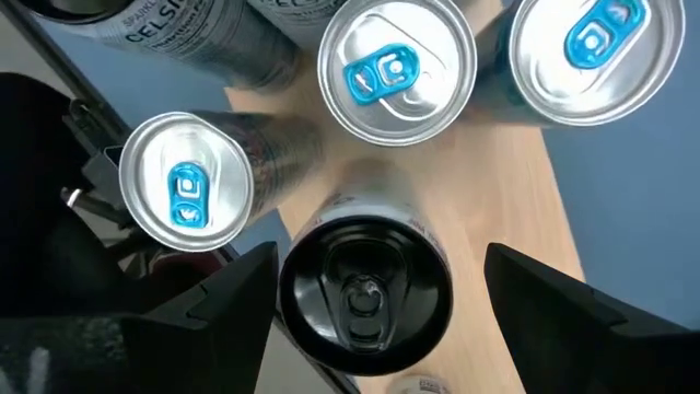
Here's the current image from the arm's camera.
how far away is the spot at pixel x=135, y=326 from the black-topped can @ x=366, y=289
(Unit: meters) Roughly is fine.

0.09 metres or so.

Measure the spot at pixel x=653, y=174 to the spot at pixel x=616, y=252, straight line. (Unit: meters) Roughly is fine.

They're about 0.07 metres apart.

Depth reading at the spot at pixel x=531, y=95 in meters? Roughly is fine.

Around 0.11 metres.

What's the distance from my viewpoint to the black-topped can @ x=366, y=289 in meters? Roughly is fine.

It's roughly 0.12 metres from the lens.

